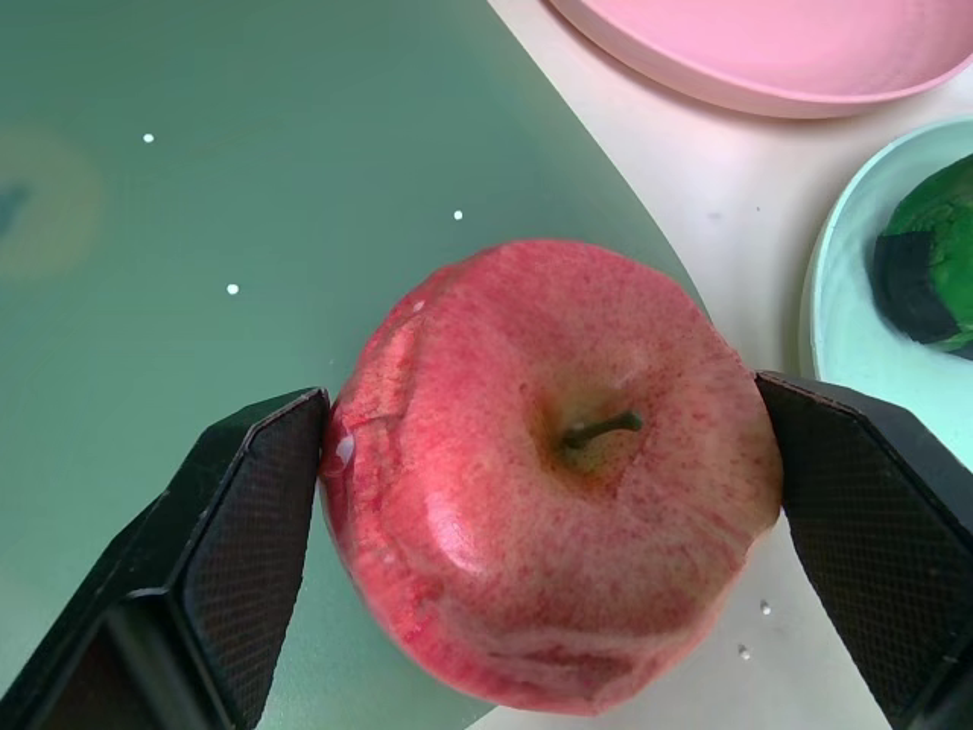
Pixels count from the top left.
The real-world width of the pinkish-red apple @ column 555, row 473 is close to 6.6 centimetres.
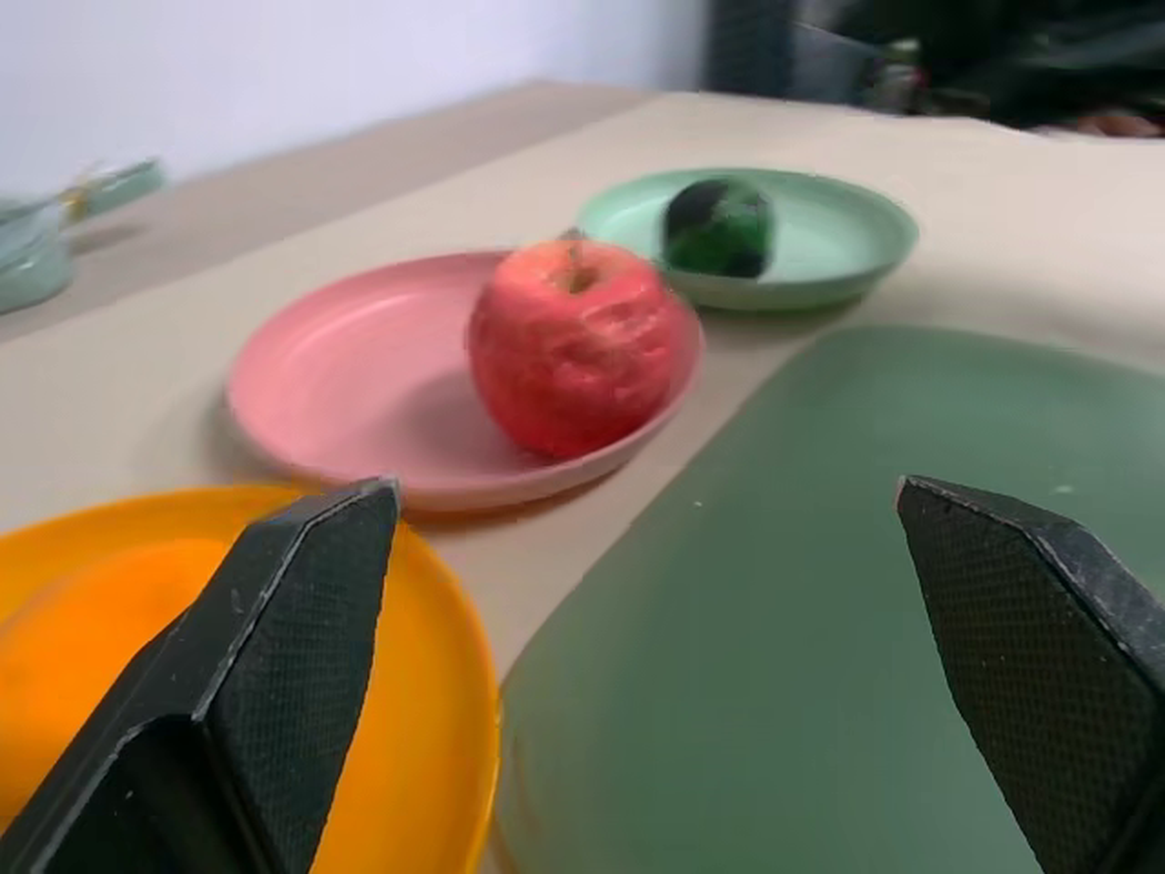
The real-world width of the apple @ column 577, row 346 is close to 7.9 centimetres.
